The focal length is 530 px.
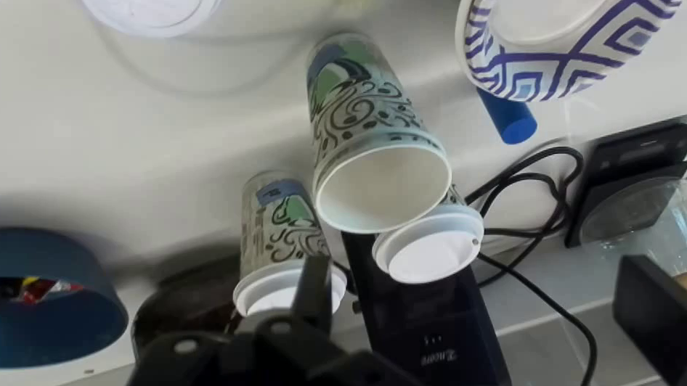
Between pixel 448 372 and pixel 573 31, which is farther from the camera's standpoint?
pixel 448 372

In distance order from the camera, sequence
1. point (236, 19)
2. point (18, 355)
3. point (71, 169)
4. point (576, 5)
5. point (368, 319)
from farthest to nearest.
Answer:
1. point (18, 355)
2. point (368, 319)
3. point (71, 169)
4. point (576, 5)
5. point (236, 19)

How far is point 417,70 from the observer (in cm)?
42.8

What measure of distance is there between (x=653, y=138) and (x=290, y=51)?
0.393 metres

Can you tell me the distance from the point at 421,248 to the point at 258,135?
6.55 inches

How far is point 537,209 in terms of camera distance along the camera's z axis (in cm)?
63.3

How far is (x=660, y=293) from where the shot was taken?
130 millimetres

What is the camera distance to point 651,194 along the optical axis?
58.7 cm

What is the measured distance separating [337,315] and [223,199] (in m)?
0.283

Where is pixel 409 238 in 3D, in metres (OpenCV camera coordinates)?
(0.049, 0.034, 0.395)

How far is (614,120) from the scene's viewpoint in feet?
1.724

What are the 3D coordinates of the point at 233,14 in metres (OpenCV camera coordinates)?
(-0.072, -0.118, 0.361)

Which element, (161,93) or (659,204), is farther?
(659,204)

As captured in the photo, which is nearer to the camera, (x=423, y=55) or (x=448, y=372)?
(x=423, y=55)

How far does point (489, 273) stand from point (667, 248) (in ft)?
0.687

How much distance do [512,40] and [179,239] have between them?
1.198 ft

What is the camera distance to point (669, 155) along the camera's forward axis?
55.9 cm

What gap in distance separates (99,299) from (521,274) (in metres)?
0.504

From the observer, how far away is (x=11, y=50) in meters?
0.355

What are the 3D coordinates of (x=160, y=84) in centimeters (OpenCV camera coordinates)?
(-13.1, -7.8, 39.4)

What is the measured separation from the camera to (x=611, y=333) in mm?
652

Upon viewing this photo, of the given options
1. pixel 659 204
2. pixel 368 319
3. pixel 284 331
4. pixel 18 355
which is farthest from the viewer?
pixel 659 204

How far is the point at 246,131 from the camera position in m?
0.447
